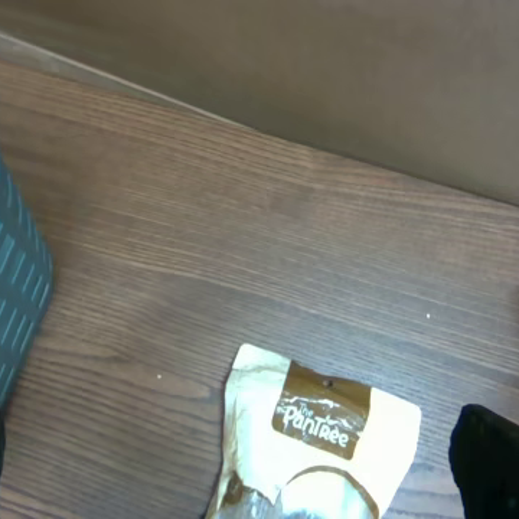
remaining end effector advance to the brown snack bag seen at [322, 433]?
192 mm in the pointing direction.
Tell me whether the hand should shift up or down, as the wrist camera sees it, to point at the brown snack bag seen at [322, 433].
The gripper should go down.
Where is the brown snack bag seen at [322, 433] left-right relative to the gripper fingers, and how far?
About 76 mm to the right, I think.
